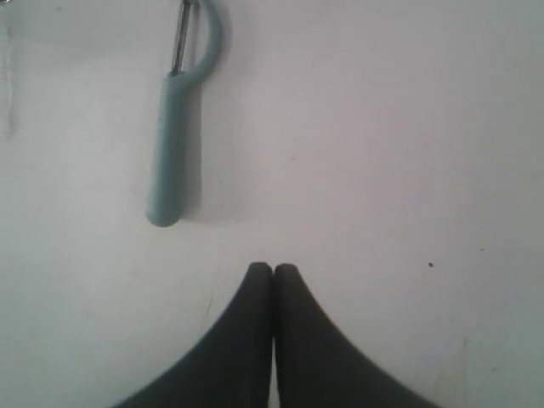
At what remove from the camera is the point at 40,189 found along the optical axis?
302mm

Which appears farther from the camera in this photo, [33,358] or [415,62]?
[33,358]

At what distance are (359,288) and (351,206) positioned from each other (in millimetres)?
55

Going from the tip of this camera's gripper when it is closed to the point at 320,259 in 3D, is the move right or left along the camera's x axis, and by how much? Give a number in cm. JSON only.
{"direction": "right", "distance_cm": 3.3}

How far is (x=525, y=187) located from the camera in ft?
0.860

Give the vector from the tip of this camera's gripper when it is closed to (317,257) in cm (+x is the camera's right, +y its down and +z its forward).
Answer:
(3.2, 1.7, 16.1)

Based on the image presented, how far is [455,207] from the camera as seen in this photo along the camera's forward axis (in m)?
0.268

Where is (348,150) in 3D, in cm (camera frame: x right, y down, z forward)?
(5.1, -2.2, 27.4)

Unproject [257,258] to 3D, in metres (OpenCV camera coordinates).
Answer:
(-0.009, 0.050, 0.286)

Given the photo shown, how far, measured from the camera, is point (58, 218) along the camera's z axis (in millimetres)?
302

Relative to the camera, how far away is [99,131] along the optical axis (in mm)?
294

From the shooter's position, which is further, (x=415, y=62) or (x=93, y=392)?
(x=93, y=392)

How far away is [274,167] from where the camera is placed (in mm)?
281

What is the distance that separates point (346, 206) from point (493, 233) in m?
0.092

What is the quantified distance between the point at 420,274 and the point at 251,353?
0.225 m

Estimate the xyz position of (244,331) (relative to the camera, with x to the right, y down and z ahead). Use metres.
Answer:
(-0.005, 0.028, 0.082)

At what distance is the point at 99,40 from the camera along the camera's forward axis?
290 millimetres

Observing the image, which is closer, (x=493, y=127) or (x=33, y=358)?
(x=493, y=127)

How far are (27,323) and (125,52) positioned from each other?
0.685ft

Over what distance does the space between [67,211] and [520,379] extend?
324 mm

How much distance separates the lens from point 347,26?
0.270m

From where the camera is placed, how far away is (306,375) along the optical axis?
67 millimetres

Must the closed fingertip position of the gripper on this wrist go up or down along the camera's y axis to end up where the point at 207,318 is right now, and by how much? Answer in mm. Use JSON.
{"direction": "down", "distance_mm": 61}

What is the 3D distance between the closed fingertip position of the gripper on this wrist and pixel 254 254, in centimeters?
16.7

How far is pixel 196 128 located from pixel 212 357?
22.7cm
